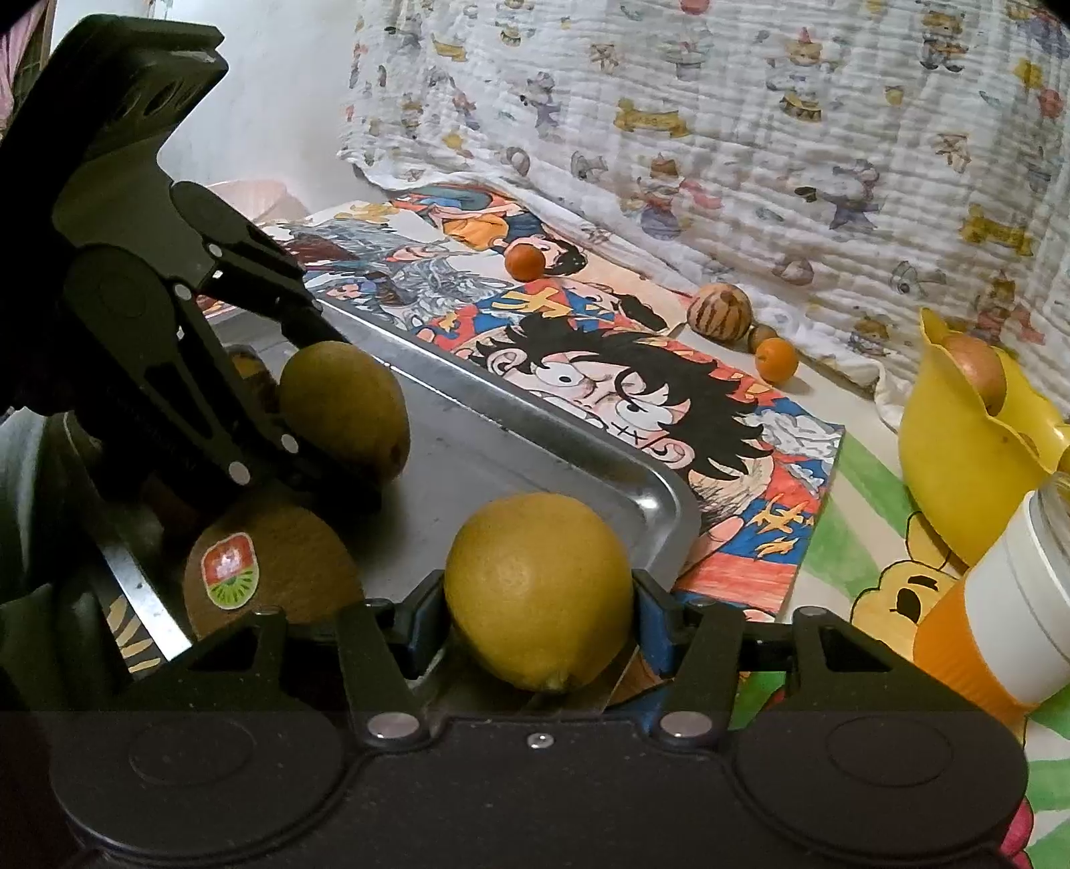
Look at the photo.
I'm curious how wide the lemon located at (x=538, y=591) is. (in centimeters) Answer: 4.6
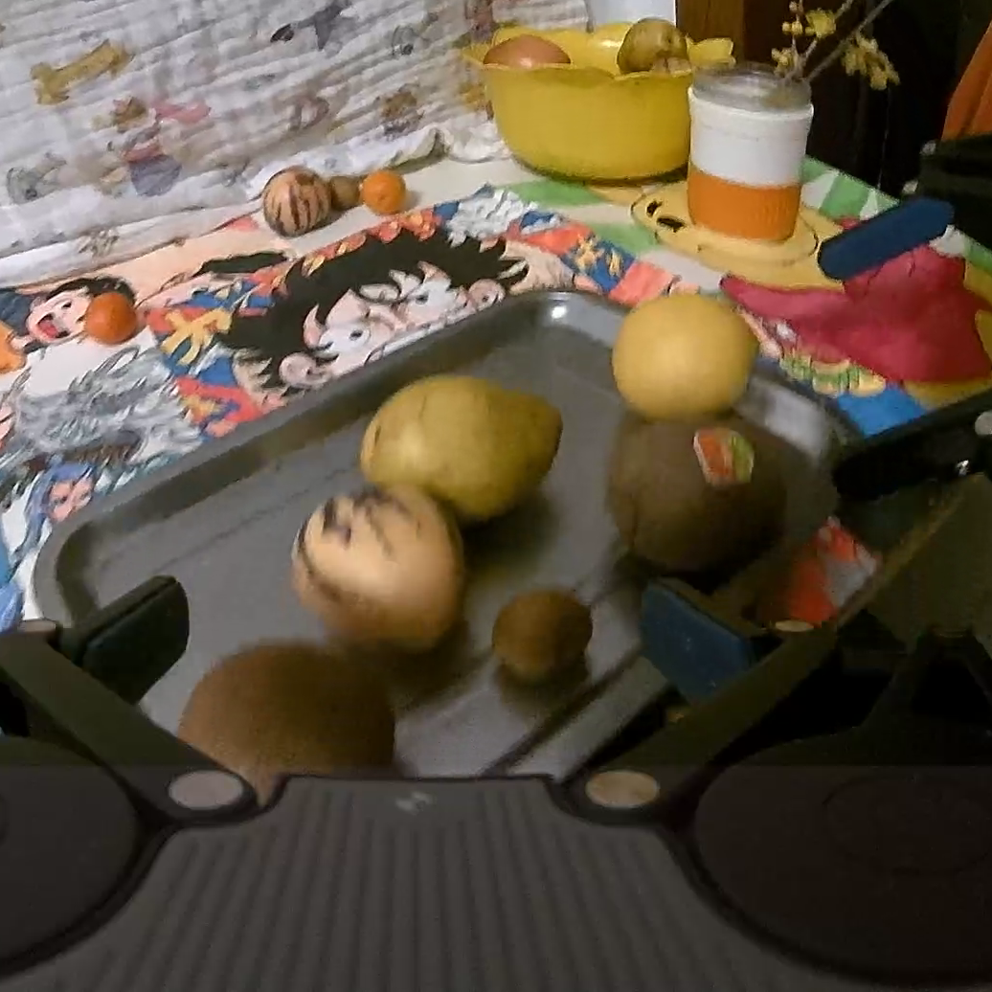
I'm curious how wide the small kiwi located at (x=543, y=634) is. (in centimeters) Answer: 3.1
